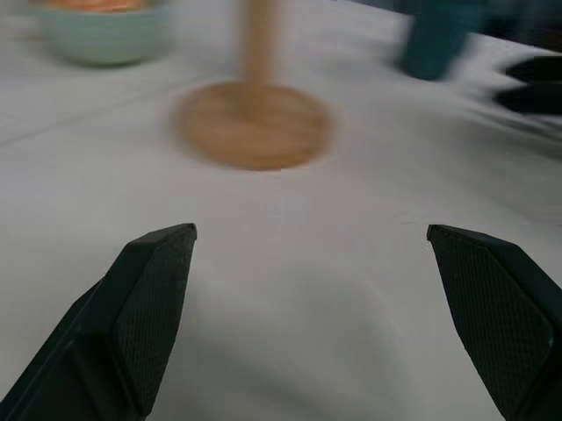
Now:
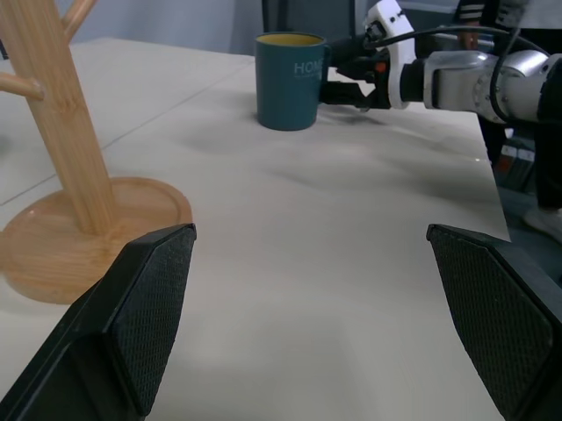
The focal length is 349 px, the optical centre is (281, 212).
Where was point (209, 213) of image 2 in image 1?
[347, 131]
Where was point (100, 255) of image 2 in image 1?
[256, 137]
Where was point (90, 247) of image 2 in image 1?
[247, 130]
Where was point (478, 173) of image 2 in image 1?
out of view
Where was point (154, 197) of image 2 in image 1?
[301, 105]
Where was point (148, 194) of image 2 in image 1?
[296, 102]
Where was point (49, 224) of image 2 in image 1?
[213, 106]
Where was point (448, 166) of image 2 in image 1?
out of view
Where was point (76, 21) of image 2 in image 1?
out of view
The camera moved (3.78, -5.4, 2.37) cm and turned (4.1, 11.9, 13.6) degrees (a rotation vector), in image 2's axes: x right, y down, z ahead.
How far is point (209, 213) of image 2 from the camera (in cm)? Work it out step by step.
Match in image 1: (347, 131)
Lens distortion: small
Without the rotation = (347, 131) rotated by (-4.1, -11.9, -13.6) degrees = (257, 153)
Disparity in y = 153 - 213 = -60 px
Pixels from centre = 153 - 212 = -59 px
Depth = (focal length · move down - pixels from centre · move ahead) / disparity = (349 · (-5.4) - (-59) · 2.37) / (-60) = (-1884.6 - (-139.83)) / (-60) = -1744.77 / (-60) = 29.1 cm
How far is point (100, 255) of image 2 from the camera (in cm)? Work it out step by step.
Match in image 1: (256, 137)
Lens distortion: small
Without the rotation = (256, 137) rotated by (-4.1, -11.9, -13.6) degrees = (168, 177)
Disparity in y = 177 - 255 = -78 px
Pixels from centre = 177 - 212 = -35 px
Depth = (focal length · move down - pixels from centre · move ahead) / disparity = (349 · (-5.4) - (-35) · 2.37) / (-78) = (-1884.6 - (-82.95)) / (-78) = -1801.65 / (-78) = 23.1 cm
